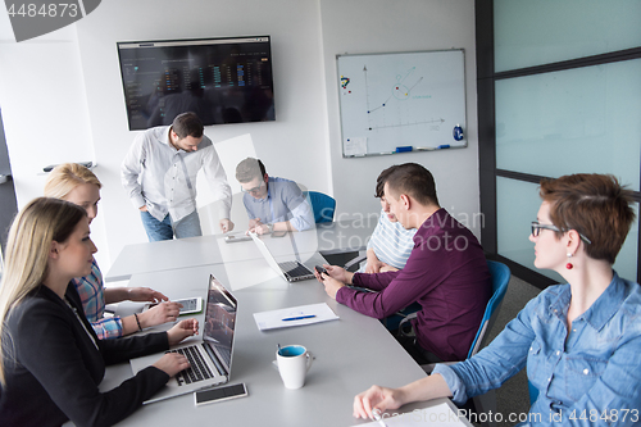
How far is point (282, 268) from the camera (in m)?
2.39
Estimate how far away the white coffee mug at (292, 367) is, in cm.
133.5
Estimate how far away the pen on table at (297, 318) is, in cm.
183.3
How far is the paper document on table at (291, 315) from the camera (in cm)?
185.5
